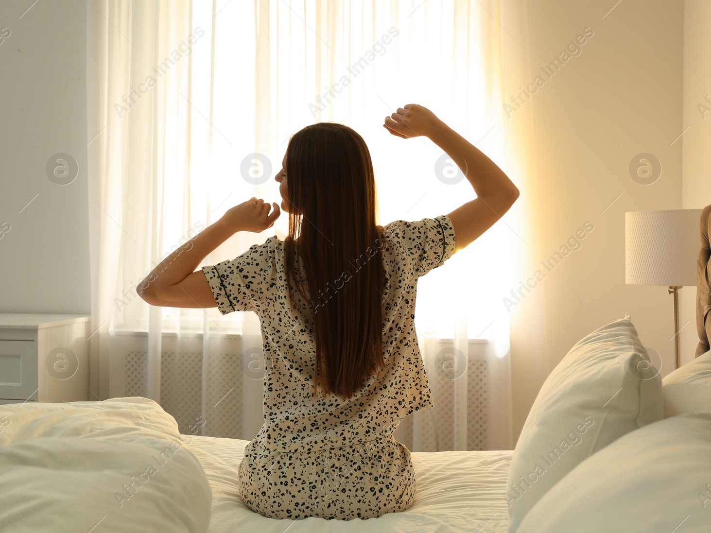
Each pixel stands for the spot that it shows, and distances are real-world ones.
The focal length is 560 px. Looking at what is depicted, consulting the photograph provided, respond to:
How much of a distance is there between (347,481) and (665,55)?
2.52 meters

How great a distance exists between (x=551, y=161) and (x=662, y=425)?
2.19 m

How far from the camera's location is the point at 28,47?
120 inches

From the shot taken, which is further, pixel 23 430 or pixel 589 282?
pixel 589 282

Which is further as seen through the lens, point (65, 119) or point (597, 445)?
point (65, 119)

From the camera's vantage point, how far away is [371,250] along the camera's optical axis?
121cm

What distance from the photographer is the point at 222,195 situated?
284 cm

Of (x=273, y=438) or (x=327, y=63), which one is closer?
(x=273, y=438)

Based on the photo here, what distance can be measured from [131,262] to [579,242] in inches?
88.6

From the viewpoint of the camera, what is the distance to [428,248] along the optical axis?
1256 mm

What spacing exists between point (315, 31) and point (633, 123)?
1.60 meters

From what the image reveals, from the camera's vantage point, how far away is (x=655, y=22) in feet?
8.65

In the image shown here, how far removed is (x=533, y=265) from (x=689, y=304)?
2.22ft

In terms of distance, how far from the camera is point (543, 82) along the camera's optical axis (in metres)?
2.75

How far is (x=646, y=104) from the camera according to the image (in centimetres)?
265

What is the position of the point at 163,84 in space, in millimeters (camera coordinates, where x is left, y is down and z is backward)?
(985, -932, -2874)

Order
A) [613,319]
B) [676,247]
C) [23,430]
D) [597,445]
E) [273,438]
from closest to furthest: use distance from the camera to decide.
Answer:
[597,445]
[23,430]
[273,438]
[676,247]
[613,319]

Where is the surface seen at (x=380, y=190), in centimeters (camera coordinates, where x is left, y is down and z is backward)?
(-12, -37, -274)

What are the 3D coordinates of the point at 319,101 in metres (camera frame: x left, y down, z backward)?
(0.18, -0.82, -2.77)

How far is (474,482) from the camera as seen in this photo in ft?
4.38

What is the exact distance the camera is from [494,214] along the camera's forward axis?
1.30 metres

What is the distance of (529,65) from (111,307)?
2432 mm

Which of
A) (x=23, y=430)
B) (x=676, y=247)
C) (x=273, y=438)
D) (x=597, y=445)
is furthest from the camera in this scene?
(x=676, y=247)
